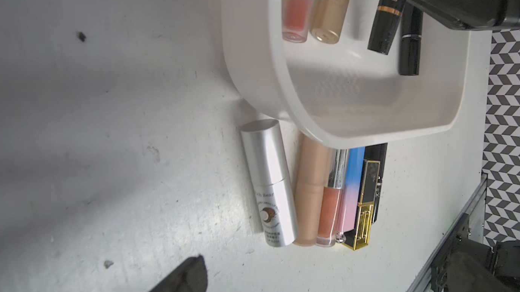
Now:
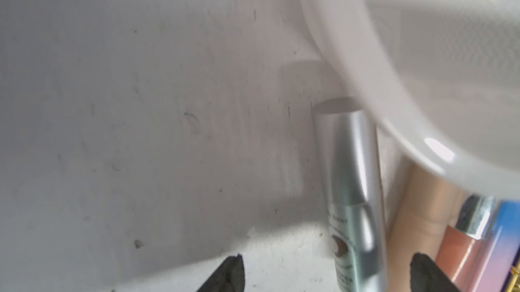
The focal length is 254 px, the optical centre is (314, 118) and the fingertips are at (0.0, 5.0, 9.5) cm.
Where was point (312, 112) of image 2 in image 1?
[238, 132]
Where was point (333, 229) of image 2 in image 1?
[263, 204]
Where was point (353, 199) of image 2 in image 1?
[274, 180]
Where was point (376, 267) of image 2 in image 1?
[291, 222]
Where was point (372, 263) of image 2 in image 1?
[289, 219]
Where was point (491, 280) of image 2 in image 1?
[350, 213]
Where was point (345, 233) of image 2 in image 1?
[272, 202]
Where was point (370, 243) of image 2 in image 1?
[287, 205]
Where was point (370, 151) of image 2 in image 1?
[280, 150]
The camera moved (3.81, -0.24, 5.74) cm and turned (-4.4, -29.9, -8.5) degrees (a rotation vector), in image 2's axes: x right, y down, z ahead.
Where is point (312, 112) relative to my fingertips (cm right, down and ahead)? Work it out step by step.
Same point in image 1: (238, 132)
Lens distortion: small
With the camera's turn undone = (238, 132) rotated by (4.4, 29.9, 8.5) degrees = (374, 111)
Shift in x = 374 - 312 = 62 px
Pixels from centre = 374 - 314 = 60 px
Depth = (focal length · move right - pixels from centre · move ahead) / shift = (254 · 3.81 - 60 · 5.74) / 62 = (967.74 - 344.4) / 62 = 623.34 / 62 = 10.1 cm
Right of the camera = (x - centre x) · depth / focal length = (312 - 314) · 10.1 / 254 = -0.1 cm
Down from the camera = (y - centre y) · depth / focal length = (112 - 118) · 10.1 / 254 = -0.2 cm
Offset = (right, down, depth) - fingertips = (-0.1, -0.2, 10.1) - (0.0, 5.0, 9.5) = (-0.1, -5.2, 0.6) cm
Between the fingers? no
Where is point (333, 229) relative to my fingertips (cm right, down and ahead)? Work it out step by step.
Same point in image 1: (263, 204)
Lens distortion: small
With the camera's turn undone = (263, 204) rotated by (4.4, 29.9, 8.5) degrees = (387, 186)
Shift in x = 387 - 333 = 54 px
Pixels from centre = 387 - 314 = 73 px
Depth = (focal length · move right - pixels from centre · move ahead) / shift = (254 · 3.81 - 73 · 5.74) / 54 = (967.74 - 419.02) / 54 = 548.72 / 54 = 10.2 cm
Right of the camera ≈ 0.7 cm
Down from the camera ≈ 4.2 cm
Offset = (right, down, depth) - fingertips = (0.7, 4.2, 10.2) - (0.0, 5.0, 9.5) = (0.7, -0.8, 0.7) cm
Between the fingers? maybe
